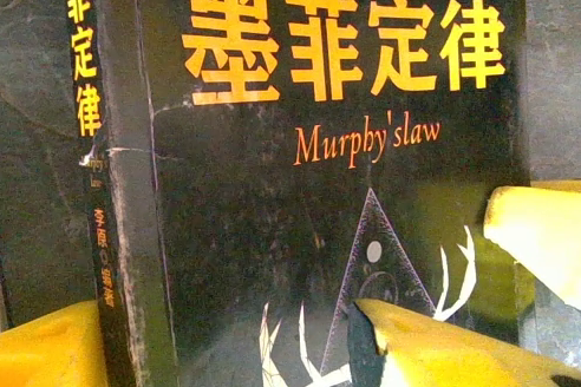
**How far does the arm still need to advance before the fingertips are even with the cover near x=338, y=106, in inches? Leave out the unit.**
1.5

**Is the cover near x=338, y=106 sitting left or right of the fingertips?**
right

